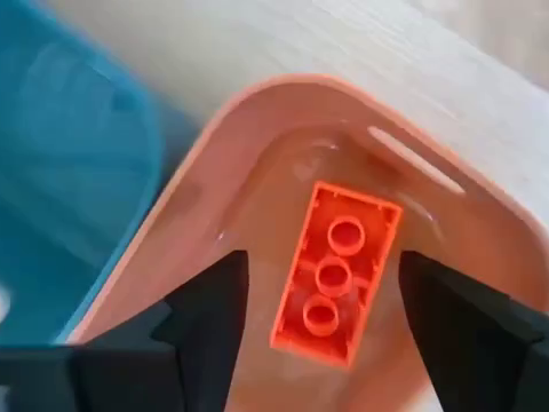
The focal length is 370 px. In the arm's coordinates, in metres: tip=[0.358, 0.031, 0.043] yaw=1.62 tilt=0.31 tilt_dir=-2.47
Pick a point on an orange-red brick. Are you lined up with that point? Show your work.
Orange-red brick: pixel (334, 275)
Where the gripper would land: (332, 253)
Gap right in the picture ≈ 0.001 m
Gap up in the picture ≈ -0.007 m
Picture right, in the arm's axes = (cos(yaw), sin(yaw)) = (cos(1.62), sin(1.62)) = (-0.049, 0.999)
Picture up, in the arm's axes = (-sin(yaw), cos(yaw)) = (-0.999, -0.049)
Move = gap right × picture right + gap up × picture up = 0.001 × (-0.049, 0.999) + (-0.007) × (-0.999, -0.049) = (0.007, 0.001) m
Goal = tip + move = (0.358, 0.031) + (0.007, 0.001) = (0.365, 0.032) m
Distance to move = √(0.007² + 0.001²) = 0.007 m
Lined up (within 0.02 m)? 0.007 < 0.02, so yes
